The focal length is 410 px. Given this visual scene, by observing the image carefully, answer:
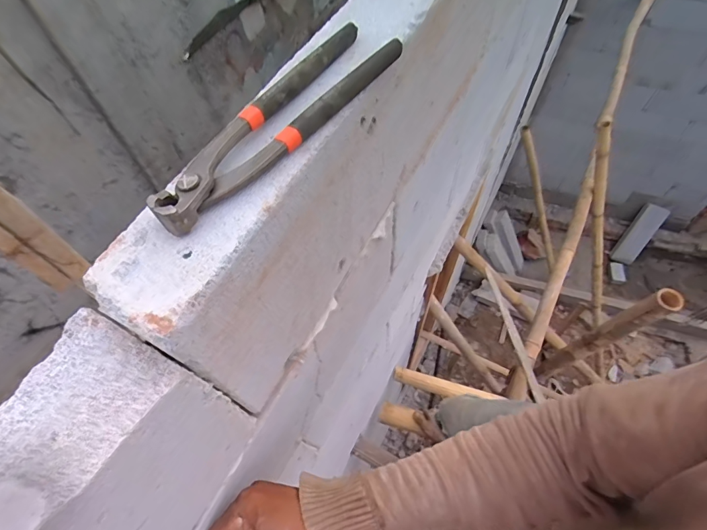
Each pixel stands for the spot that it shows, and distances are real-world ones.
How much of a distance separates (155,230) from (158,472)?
0.504 feet

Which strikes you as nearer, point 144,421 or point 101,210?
point 144,421

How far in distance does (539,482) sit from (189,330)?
1.052ft

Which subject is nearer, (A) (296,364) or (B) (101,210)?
(A) (296,364)

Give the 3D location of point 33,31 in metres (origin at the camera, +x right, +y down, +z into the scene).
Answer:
(-1.187, -0.868, 1.518)

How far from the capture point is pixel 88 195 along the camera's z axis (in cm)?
200.0

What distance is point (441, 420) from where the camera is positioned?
0.90 m

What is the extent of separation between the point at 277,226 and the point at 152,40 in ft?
7.30

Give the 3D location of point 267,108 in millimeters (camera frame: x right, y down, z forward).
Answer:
(-58, -106, 278)

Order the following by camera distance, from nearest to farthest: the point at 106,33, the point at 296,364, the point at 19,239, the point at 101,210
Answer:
the point at 296,364
the point at 19,239
the point at 106,33
the point at 101,210

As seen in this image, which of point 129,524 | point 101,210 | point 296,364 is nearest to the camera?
point 129,524

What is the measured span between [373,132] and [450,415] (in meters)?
0.69

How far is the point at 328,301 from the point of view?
434mm

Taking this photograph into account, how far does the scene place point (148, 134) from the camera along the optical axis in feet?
6.91

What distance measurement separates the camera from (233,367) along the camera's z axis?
294 millimetres

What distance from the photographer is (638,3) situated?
2.16m

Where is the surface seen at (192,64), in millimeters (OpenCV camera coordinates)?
(-907, -1126, 2302)

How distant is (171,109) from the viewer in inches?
86.94

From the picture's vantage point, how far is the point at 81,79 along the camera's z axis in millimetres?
1711

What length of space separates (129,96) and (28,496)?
2163 millimetres

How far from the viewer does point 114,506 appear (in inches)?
9.15

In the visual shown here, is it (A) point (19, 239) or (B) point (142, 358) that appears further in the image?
(A) point (19, 239)

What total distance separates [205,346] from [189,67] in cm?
249.3
